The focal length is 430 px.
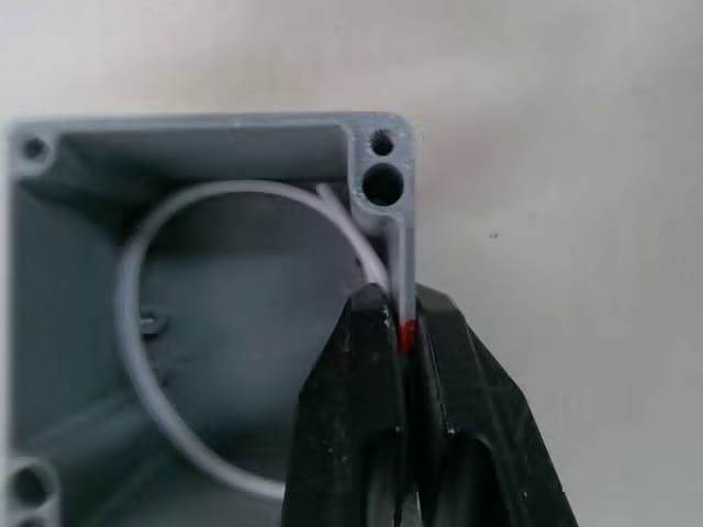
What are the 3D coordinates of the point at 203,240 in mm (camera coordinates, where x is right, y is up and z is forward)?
(-37, 5, 107)

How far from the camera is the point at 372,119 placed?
0.241 ft

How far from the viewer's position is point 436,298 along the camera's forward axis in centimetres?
8.1

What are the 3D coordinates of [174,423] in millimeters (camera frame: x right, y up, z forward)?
(-42, -38, 100)

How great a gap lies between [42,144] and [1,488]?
0.192 feet

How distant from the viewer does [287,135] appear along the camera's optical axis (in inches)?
3.05

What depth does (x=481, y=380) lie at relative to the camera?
6.4 cm

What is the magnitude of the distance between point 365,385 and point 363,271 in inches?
1.78

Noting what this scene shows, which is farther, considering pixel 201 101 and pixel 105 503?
pixel 201 101

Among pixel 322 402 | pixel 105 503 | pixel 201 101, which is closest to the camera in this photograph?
pixel 322 402

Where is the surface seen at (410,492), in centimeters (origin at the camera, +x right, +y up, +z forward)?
(0.9, -3.6, 6.7)

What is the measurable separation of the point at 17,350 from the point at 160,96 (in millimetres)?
79

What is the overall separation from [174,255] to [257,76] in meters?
0.06

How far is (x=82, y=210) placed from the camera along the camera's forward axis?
90 millimetres

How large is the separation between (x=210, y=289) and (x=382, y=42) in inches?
3.50

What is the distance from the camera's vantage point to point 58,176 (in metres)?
0.08

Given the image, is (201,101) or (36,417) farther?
(201,101)

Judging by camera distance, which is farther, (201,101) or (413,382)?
(201,101)

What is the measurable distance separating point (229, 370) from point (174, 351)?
0.01 metres

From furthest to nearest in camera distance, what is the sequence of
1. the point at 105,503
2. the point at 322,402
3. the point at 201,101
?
1. the point at 201,101
2. the point at 105,503
3. the point at 322,402

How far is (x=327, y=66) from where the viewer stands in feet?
0.42

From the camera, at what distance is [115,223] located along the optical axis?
0.329ft

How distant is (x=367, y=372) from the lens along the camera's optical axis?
6.5 cm
